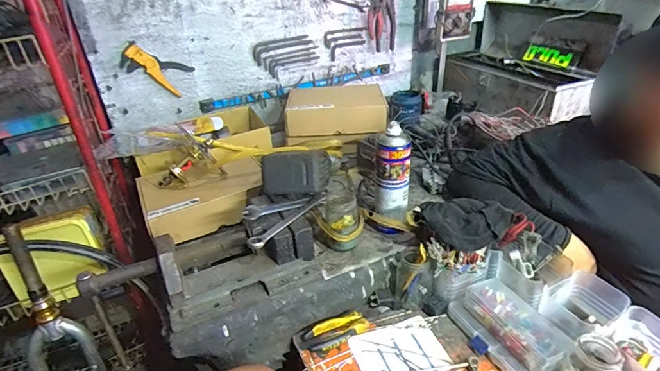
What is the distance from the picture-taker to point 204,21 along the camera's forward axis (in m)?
1.041

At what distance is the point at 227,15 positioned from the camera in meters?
1.064

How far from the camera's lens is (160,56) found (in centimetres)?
101.2

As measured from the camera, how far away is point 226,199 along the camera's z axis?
0.812m

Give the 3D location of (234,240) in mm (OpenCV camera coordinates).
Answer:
(-170, 97, 692)

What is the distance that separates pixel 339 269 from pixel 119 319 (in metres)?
0.857

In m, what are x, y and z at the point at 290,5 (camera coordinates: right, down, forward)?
(-0.114, -0.514, 1.115)

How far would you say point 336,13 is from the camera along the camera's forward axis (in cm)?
118.7

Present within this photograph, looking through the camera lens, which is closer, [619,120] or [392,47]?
[619,120]

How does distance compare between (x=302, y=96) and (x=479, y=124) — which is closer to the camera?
(x=479, y=124)

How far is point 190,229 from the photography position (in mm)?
792

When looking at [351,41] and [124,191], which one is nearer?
[124,191]

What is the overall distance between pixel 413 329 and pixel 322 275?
181 millimetres

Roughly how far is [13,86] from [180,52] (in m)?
0.397

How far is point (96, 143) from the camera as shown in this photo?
3.258ft

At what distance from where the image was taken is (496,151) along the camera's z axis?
2.600ft

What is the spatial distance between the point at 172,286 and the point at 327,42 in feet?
2.905

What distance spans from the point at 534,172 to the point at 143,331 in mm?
1114

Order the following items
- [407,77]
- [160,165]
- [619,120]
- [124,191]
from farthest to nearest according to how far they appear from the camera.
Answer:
[407,77]
[124,191]
[160,165]
[619,120]

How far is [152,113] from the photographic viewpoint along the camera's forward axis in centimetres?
108.4

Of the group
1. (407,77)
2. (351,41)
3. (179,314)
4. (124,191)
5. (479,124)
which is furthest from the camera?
(407,77)

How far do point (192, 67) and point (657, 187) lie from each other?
107.7cm

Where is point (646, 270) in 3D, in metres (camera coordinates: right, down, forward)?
(0.562, 0.151, 0.692)
